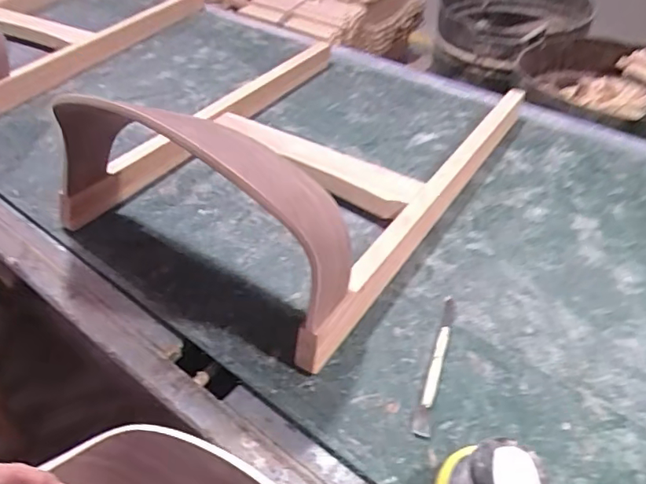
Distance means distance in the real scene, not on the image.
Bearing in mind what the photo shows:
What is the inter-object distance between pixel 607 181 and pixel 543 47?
1064 mm

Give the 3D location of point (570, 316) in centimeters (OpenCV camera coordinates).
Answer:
(33.6, 10.1, 74.0)

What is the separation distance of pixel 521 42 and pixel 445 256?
1.265m

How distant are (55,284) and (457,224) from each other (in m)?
0.627

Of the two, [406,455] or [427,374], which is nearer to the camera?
[406,455]

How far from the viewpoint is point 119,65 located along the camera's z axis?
1331 millimetres

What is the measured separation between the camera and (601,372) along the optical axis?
67.1cm

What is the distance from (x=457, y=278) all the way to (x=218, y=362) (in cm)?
35.2

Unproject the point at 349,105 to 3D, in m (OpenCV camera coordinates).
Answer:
(0.054, -0.279, 1.115)

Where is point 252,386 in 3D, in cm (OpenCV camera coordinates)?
(-8.6, 17.7, 67.0)

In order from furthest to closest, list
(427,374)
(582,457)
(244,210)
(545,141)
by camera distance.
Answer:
(545,141), (244,210), (427,374), (582,457)

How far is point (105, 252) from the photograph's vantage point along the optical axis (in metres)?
0.857

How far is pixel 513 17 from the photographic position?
248.4 cm

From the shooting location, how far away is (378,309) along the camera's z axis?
74.5 centimetres

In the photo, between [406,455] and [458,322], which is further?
[458,322]

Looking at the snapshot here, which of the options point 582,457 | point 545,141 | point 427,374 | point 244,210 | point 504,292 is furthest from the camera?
point 545,141

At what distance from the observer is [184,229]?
881 millimetres

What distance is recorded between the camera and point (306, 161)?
90.2 cm

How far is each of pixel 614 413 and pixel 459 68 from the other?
1.612 meters

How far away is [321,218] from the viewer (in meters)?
0.618

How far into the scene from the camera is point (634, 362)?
2.232 feet

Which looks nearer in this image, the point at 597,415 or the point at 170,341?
the point at 597,415

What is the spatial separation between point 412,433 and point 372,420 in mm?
49
